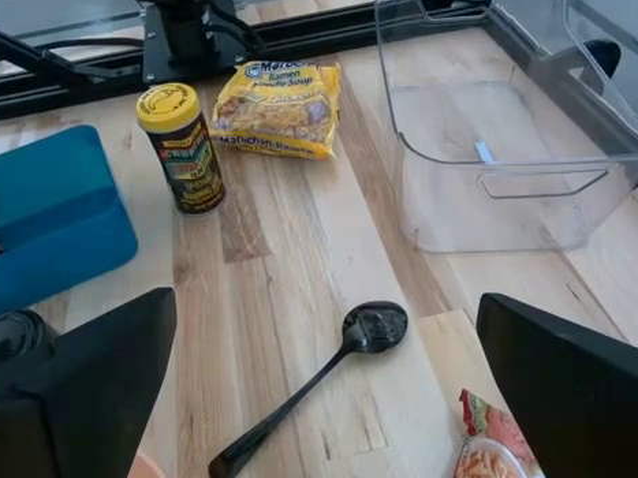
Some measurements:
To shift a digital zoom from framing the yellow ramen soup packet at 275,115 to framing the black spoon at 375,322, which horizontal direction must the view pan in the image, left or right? right
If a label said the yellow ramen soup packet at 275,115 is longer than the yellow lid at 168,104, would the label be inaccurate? no
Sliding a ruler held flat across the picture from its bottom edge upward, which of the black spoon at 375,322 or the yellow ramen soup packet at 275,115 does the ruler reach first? the black spoon
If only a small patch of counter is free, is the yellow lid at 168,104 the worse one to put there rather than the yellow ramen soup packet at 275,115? no
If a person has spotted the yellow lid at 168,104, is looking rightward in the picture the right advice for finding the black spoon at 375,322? yes
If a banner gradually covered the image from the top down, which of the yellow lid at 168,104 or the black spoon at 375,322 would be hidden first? the yellow lid
